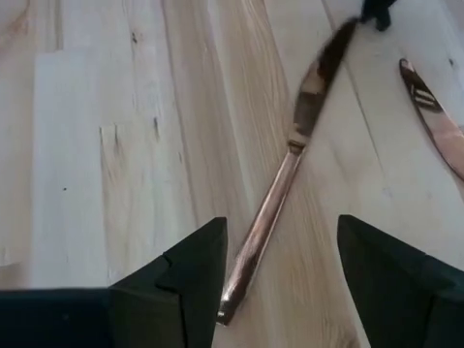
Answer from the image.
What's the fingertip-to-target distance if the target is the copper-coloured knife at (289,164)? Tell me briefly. Measured at the fingertips, my distance to the copper-coloured knife at (289,164) is 9.6 cm.
